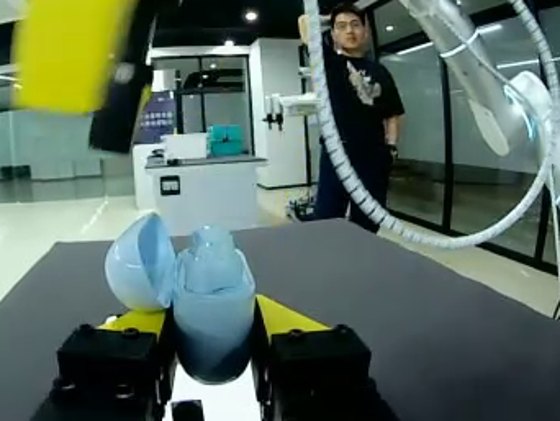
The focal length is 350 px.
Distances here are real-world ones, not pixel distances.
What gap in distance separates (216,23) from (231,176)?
9.615 ft

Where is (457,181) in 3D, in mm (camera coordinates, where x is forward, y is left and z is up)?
(2789, -1598, 215)

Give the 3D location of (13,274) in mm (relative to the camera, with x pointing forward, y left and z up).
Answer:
(1857, 1814, -514)

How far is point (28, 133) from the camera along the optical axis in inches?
159.89

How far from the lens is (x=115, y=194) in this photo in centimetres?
457.7

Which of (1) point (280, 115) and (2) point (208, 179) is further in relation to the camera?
(1) point (280, 115)

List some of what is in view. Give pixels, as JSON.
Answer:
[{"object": "lid", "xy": [140, 264]}]

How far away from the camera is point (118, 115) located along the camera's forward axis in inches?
5.43

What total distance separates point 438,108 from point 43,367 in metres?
3.299

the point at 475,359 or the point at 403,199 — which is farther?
the point at 403,199

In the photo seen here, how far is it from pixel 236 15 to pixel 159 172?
290.5cm

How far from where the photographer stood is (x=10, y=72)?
12.327 ft

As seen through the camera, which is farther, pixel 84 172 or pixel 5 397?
pixel 84 172

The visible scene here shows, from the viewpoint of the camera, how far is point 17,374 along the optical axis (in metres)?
0.237

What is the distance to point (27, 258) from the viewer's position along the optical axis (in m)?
2.172

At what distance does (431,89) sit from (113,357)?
11.148ft

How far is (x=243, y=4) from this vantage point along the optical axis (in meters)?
3.747

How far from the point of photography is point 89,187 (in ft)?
14.584
